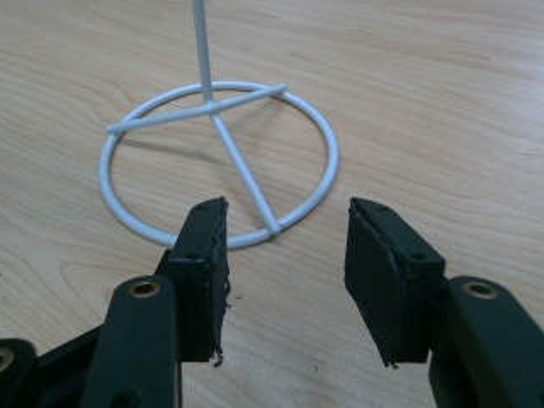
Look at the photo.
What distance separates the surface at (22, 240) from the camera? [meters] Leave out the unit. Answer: 0.176
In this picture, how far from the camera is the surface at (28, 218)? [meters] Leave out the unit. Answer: 0.184
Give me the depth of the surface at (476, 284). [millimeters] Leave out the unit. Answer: 71
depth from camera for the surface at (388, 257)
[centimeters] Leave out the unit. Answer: 7.7
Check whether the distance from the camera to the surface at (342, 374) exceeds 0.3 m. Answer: no
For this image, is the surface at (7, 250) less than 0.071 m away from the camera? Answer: no
